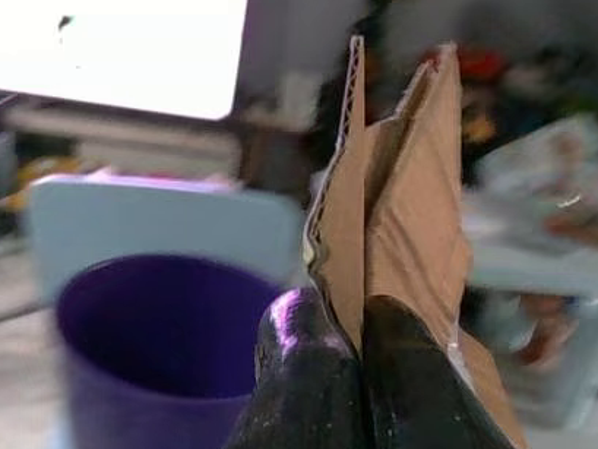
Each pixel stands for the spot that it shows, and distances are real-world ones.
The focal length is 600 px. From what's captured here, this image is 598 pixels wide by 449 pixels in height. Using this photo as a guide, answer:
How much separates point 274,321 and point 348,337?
1.1 centimetres

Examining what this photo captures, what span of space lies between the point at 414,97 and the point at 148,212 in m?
0.71

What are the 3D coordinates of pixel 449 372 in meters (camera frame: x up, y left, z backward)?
(-0.017, -0.018, -0.069)

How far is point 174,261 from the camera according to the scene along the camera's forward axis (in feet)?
2.48

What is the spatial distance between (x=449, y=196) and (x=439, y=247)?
14 millimetres

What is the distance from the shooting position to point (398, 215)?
130 millimetres

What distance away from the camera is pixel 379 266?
0.397 ft

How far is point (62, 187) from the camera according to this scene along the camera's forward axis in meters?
0.79

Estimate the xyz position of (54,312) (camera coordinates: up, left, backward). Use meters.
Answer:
(-0.088, 0.246, -0.591)

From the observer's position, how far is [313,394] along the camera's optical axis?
0.06 meters

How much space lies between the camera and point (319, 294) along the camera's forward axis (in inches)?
3.35

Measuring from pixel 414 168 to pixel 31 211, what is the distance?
751 mm

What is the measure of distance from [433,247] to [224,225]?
709 mm

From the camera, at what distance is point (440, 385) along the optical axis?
6.6 cm

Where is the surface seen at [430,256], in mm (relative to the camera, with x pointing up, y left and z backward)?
(-8, -32, -147)

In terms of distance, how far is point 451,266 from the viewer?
0.16m

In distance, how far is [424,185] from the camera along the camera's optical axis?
0.14 m
